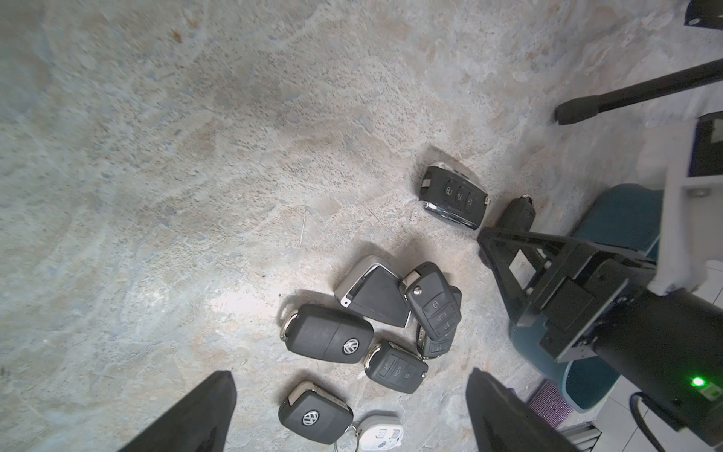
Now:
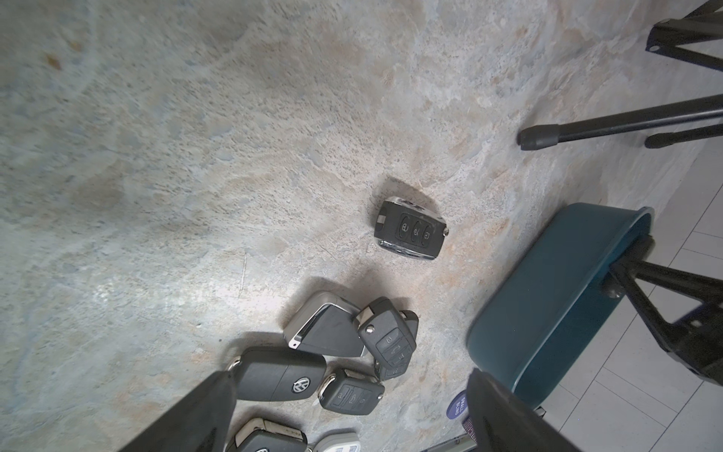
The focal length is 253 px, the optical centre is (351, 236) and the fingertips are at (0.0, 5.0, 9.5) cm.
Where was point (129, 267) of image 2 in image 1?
[213, 215]
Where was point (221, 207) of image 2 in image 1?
[288, 165]
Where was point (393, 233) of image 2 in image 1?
[438, 195]
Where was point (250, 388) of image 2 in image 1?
[306, 343]
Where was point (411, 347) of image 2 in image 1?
[456, 316]
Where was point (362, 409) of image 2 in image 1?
[406, 385]
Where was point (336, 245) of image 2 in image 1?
[383, 210]
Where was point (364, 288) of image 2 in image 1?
[407, 257]
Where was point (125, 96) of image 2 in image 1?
[223, 65]
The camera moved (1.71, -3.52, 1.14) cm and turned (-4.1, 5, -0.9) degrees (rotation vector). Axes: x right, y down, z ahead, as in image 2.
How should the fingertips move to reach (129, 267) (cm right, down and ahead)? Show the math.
In image 1: (213, 215)
Lens distortion: small
Corrected for the turn = (213, 215) rotated by (4.1, -5, 0.9) degrees = (182, 192)
Disparity in y = 192 − 267 = -75 px
Pixels from centre = 192 − 236 = -44 px
Depth = (focal length × move down − pixels from centre × move ahead) ÷ disparity = (253 × (-3.52) − (-44) × 1.14) ÷ (-75) = (-890.56 − (-50.16)) ÷ (-75) = -840.4 ÷ (-75) = 11.2 cm
Right of the camera = (x − centre x) × depth ÷ focal length = (129 − 351) × 11.2 ÷ 253 = -9.8 cm
Down from the camera = (y − centre y) × depth ÷ focal length = (267 − 236) × 11.2 ÷ 253 = 1.4 cm
Offset = (right, down, depth) − fingertips = (-9.8, 1.4, 11.2) − (0.0, 5.0, 9.5) = (-9.8, -3.6, 1.7) cm
Between the fingers? no
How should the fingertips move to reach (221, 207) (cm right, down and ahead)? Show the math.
In image 1: (288, 165)
Lens distortion: small
Corrected for the turn = (288, 165) rotated by (4.1, -5, 0.9) degrees = (263, 142)
Disparity in y = 142 − 207 = -65 px
Pixels from centre = 142 − 236 = -94 px
Depth = (focal length × move down − pixels from centre × move ahead) ÷ disparity = (253 × (-3.52) − (-94) × 1.14) ÷ (-65) = (-890.56 − (-107.16)) ÷ (-65) = -783.4 ÷ (-65) = 12.1 cm
Right of the camera = (x − centre x) × depth ÷ focal length = (221 − 351) × 12.1 ÷ 253 = -6.2 cm
Down from the camera = (y − centre y) × depth ÷ focal length = (207 − 236) × 12.1 ÷ 253 = -1.4 cm
Offset = (right, down, depth) − fingertips = (-6.2, -1.4, 12.1) − (0.0, 5.0, 9.5) = (-6.2, -6.4, 2.6) cm
Between the fingers? no
